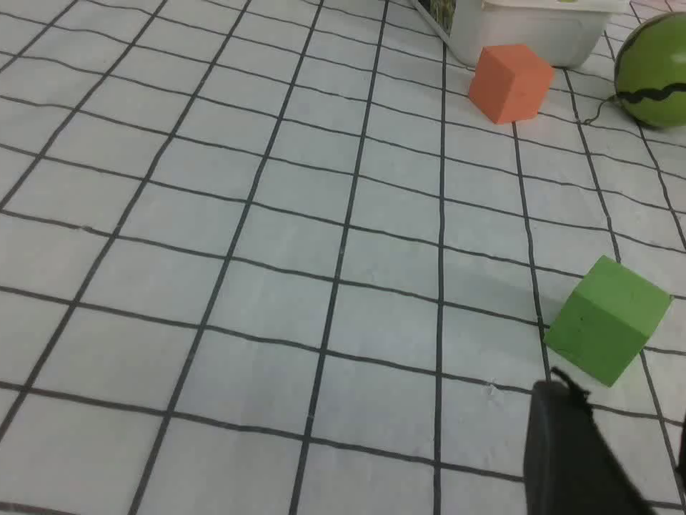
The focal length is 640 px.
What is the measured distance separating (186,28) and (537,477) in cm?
37.3

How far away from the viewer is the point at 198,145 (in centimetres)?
33.0

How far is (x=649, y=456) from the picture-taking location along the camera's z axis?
0.25 meters

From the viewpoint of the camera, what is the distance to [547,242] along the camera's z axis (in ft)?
1.09

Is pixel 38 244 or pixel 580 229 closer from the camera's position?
pixel 38 244

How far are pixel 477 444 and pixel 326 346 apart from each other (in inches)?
2.69

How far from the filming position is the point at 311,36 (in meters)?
0.43

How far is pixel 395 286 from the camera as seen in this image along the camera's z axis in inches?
11.29

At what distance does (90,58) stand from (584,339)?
0.963 feet

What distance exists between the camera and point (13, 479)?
196 mm

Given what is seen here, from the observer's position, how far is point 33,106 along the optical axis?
32.4 centimetres

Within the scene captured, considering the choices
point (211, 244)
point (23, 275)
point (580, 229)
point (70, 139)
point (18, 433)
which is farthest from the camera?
point (580, 229)

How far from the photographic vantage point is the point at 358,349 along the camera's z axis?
256mm

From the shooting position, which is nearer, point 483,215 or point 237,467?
point 237,467

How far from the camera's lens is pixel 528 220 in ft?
1.12

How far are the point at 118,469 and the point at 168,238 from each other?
0.11 metres

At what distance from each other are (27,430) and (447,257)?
18.7cm

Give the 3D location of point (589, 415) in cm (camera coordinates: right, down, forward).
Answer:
(3.8, 2.5, 9.9)

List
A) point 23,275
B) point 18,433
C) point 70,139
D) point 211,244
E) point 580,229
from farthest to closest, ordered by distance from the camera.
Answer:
point 580,229
point 70,139
point 211,244
point 23,275
point 18,433

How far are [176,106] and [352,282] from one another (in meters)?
0.14

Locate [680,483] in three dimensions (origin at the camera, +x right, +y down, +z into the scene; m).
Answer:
(0.059, 0.039, 0.109)

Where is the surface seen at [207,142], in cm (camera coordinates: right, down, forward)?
(-6.8, -5.8, 33.3)

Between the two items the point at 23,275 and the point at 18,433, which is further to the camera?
the point at 23,275
